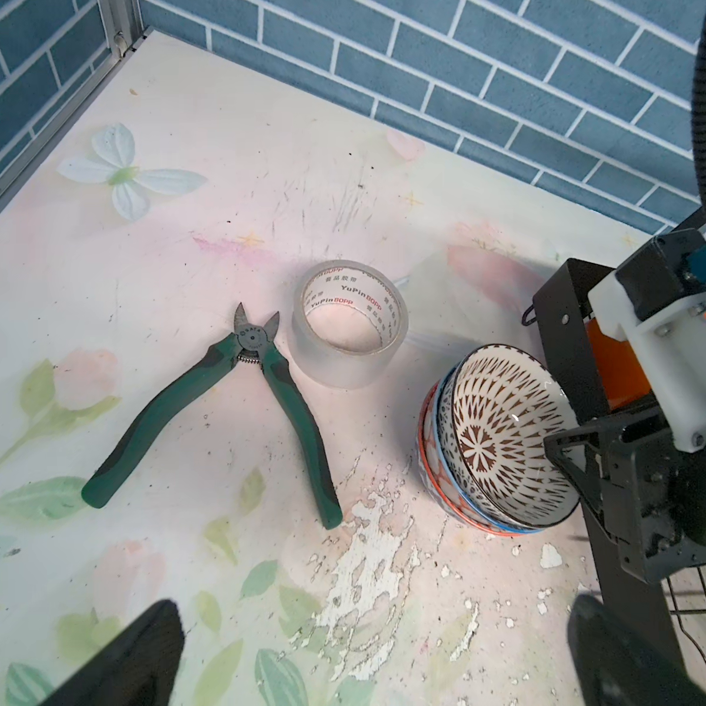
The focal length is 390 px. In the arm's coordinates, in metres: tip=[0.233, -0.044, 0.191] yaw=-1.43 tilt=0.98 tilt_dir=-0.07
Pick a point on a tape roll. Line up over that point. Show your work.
Tape roll: at (348, 312)
Spot straight below the gripper: (279, 612)
Offset right in the image ≈ 0.039 m
Offset up in the image ≈ 0.228 m
Image right, in the arm's axes = (cos(yaw), sin(yaw)) = (cos(-1.43), sin(-1.43)) = (0.140, -0.990)
Image up, in the arm's axes = (-sin(yaw), cos(yaw)) = (0.990, 0.140)
Move = offset right × image right + offset up × image up = 0.039 × (0.140, -0.990) + 0.228 × (0.990, 0.140) = (0.231, -0.007) m
Goal = tip + move = (0.233, -0.044) + (0.231, -0.007) = (0.464, -0.051) m
Distance to move = √(0.231² + (-0.007)²) = 0.231 m
Lined up before the move (within 0.02 m)? 0.231 ≥ 0.02, so no
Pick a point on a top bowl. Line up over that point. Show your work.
Top bowl: at (509, 400)
Spot straight below the gripper: (279, 612)
Offset right in the image ≈ 0.152 m
Offset up in the image ≈ 0.131 m
Image right, in the arm's axes = (cos(yaw), sin(yaw)) = (cos(-1.43), sin(-1.43)) = (0.140, -0.990)
Image up, in the arm's axes = (-sin(yaw), cos(yaw)) = (0.990, 0.140)
Move = offset right × image right + offset up × image up = 0.152 × (0.140, -0.990) + 0.131 × (0.990, 0.140) = (0.151, -0.132) m
Goal = tip + move = (0.233, -0.044) + (0.151, -0.132) = (0.384, -0.176) m
Distance to move = √(0.151² + (-0.132)²) = 0.201 m
Lined up before the move (within 0.02 m)? 0.201 ≥ 0.02, so no
